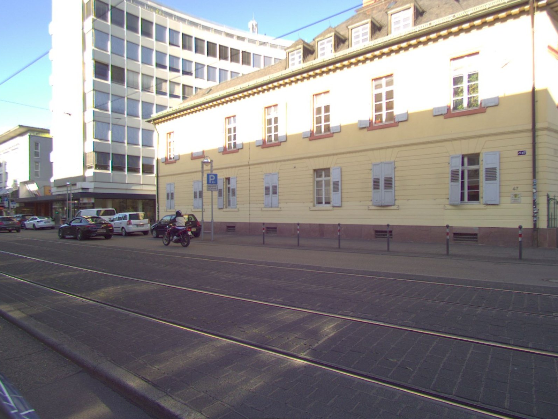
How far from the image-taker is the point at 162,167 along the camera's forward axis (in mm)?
28314

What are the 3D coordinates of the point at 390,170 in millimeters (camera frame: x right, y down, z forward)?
(5198, -1767, 16320)

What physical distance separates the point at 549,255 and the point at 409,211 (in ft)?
18.5

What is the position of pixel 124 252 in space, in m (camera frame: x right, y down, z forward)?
(-5.81, 1.59, 12.99)

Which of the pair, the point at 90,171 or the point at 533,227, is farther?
the point at 90,171

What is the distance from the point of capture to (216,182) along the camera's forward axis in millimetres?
19014

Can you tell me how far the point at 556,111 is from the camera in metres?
13.3

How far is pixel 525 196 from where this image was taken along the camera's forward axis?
43.3ft

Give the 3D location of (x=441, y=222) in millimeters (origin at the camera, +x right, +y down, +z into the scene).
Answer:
(6976, 539, 15016)

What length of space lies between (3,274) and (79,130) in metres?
35.2

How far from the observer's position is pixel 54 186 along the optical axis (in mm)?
43075

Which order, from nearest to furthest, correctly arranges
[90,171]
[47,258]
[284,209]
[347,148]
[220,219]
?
[47,258], [347,148], [284,209], [220,219], [90,171]

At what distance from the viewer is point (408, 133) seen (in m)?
15.9

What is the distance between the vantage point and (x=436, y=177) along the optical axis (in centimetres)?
1514

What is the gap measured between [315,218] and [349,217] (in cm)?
203

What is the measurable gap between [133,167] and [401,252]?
3570 cm

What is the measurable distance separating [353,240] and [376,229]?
1204mm

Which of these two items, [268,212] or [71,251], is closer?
[71,251]

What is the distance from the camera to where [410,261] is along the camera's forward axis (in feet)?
34.8

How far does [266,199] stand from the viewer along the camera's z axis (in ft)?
69.4

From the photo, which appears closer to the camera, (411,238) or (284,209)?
(411,238)

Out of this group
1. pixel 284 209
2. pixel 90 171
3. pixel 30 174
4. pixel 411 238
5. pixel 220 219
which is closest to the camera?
pixel 411 238

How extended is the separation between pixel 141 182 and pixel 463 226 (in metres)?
35.8
